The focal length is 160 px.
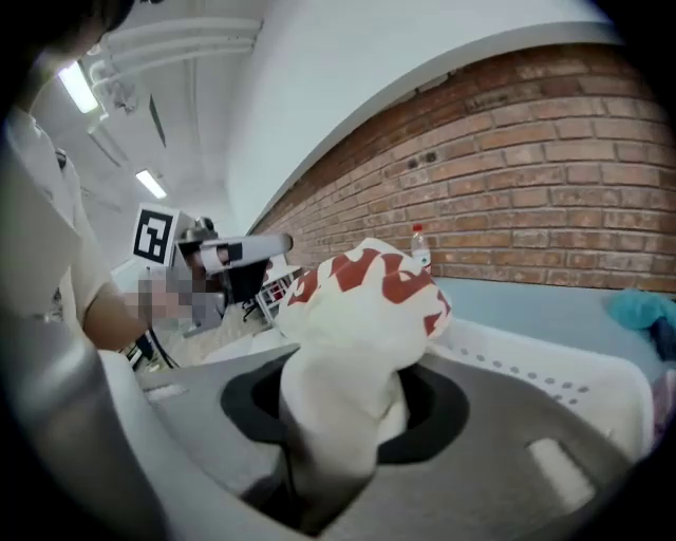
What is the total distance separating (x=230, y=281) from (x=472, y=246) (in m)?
0.66

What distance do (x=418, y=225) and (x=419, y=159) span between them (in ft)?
0.78

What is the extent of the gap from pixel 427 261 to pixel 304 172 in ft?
3.06

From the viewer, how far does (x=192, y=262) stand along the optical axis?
5.43 inches

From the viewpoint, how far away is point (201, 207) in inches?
116.25

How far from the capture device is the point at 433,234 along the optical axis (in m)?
0.55

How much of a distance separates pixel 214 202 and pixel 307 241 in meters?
3.57

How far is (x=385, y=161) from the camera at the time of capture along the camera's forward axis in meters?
0.56

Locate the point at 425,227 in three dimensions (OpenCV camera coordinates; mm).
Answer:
(320, -148, 563)

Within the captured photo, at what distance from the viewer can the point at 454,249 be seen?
0.51 meters

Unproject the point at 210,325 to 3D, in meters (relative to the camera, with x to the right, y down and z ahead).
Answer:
(-0.163, 0.074, 0.160)

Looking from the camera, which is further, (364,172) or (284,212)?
(284,212)

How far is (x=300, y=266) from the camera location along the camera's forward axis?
1659 millimetres

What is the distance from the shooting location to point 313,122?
557 mm

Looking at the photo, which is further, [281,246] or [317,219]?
[317,219]

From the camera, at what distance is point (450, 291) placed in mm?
491

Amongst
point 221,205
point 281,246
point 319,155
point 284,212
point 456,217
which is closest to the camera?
point 281,246
